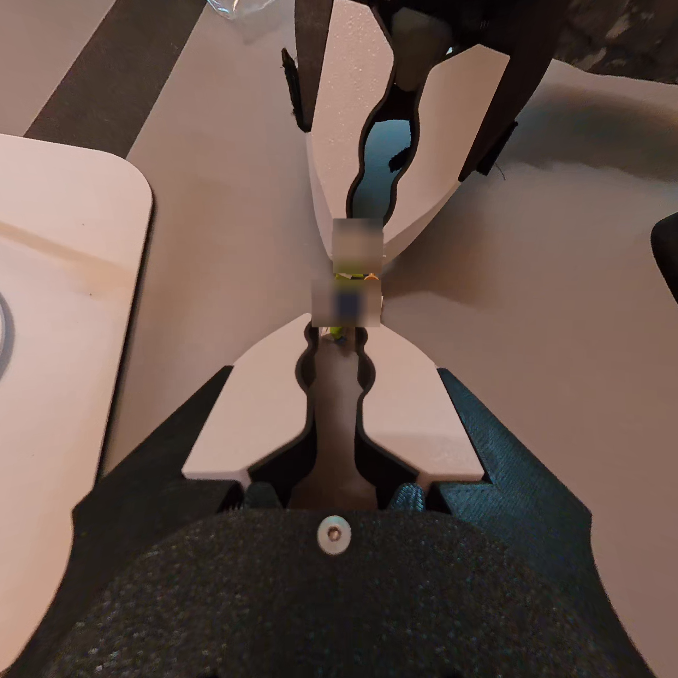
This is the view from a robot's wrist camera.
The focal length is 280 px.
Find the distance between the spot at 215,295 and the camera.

The depth is 15.3 cm.

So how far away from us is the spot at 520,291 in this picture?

The spot at 520,291 sits about 20.2 cm away.

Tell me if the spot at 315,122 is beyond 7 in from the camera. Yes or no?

no

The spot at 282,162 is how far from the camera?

Close to 18.5 cm.

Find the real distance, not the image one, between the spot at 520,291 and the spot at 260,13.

approx 28.4 cm

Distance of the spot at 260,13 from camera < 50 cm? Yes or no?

yes

